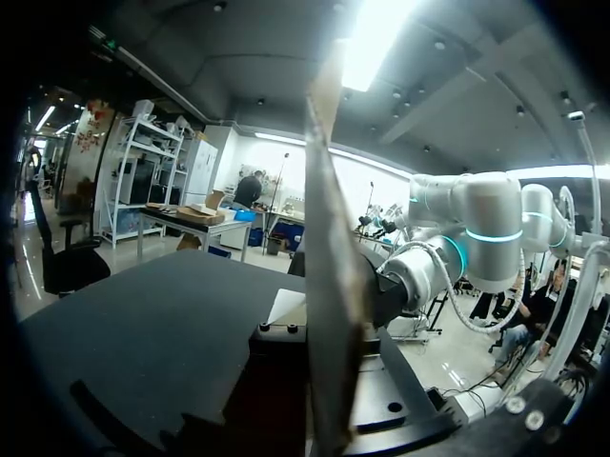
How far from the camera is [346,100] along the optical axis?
311.7 centimetres

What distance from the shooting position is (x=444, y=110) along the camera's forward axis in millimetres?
2339

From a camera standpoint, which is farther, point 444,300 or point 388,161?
point 388,161

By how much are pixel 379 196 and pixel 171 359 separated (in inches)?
192.26

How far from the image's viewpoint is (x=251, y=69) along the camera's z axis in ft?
8.087

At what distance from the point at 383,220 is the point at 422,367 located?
129.2cm

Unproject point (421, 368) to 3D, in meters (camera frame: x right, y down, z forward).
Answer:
(0.882, 1.092, 1.197)

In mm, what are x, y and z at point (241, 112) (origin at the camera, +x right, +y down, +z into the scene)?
(-1671, -2849, 3786)

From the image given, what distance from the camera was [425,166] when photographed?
13.799 feet

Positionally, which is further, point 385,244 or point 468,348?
point 385,244

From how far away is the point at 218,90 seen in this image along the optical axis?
297.0 cm

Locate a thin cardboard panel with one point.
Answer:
(329, 286)

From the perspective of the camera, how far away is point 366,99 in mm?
2915

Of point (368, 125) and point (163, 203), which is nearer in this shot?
point (163, 203)

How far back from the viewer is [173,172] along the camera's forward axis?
2.531m

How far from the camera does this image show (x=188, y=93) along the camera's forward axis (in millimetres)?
2347

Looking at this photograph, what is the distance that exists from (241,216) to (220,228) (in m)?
0.492

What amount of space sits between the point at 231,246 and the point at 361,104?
3576 millimetres
